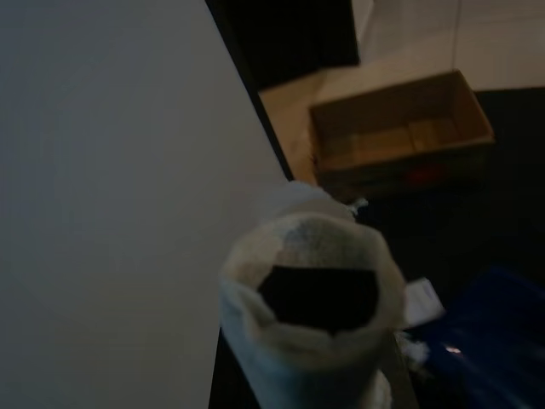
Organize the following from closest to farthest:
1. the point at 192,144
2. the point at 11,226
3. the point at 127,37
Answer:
the point at 11,226, the point at 127,37, the point at 192,144

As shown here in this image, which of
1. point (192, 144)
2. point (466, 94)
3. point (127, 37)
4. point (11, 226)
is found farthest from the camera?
point (466, 94)

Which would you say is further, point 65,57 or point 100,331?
point 100,331

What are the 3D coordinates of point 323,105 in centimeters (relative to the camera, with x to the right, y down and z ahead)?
(15.2, -30.8, 110.7)

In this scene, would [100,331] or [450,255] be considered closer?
[100,331]

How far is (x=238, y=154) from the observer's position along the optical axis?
2.149ft

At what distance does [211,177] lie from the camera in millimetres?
591

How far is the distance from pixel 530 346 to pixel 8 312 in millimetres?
847

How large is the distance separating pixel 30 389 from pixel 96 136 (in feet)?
0.89

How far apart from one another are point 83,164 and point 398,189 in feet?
2.62

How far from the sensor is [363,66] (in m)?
1.57

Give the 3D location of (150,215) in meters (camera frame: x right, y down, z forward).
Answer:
(-0.171, 0.019, 0.471)

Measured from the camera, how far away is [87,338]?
0.40 m

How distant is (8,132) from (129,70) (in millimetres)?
153

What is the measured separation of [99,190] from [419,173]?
749mm

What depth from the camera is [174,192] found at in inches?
19.98

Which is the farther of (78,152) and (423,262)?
(423,262)

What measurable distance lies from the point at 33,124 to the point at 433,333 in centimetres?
79.6

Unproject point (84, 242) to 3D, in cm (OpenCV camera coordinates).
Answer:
(-21.4, 4.6, 38.4)

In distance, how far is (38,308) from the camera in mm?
348

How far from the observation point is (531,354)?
661 millimetres

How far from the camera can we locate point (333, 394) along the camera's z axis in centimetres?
11.3

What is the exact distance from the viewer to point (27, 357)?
1.129 feet
